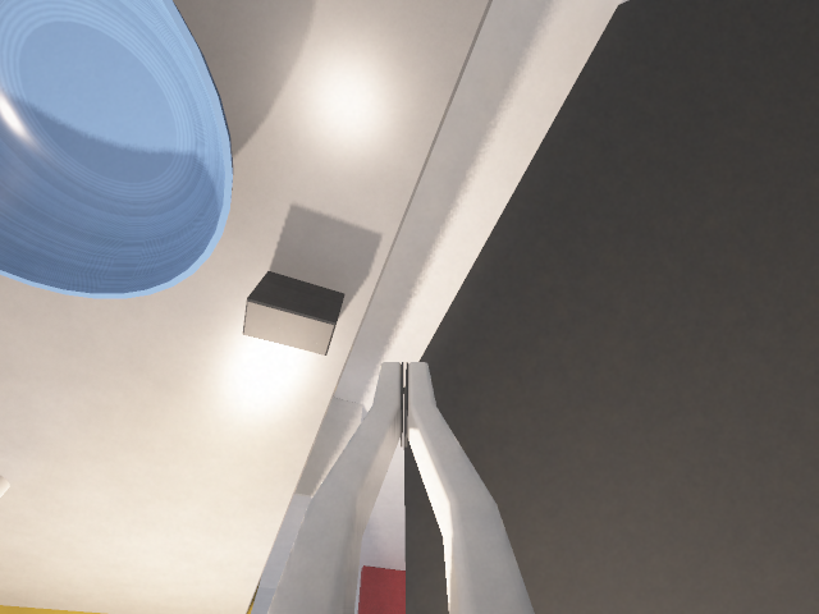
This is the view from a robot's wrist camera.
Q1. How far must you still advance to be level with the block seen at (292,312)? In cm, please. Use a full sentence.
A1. The along-axis distance from the fingertips to the block seen at (292,312) works out to 5.2 cm.

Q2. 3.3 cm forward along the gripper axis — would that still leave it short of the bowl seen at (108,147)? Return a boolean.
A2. true

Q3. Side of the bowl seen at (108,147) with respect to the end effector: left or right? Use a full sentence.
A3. With respect to the fingers, the bowl seen at (108,147) is located on the left.

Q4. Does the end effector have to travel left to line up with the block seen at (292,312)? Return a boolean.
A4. true

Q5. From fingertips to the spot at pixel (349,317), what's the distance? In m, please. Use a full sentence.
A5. From the end effector fingertips to the spot at pixel (349,317) it is 0.103 m.

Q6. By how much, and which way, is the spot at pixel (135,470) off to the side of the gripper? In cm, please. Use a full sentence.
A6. The side-to-side move that centers the gripper on the spot at pixel (135,470) is 28.3 cm to the left.

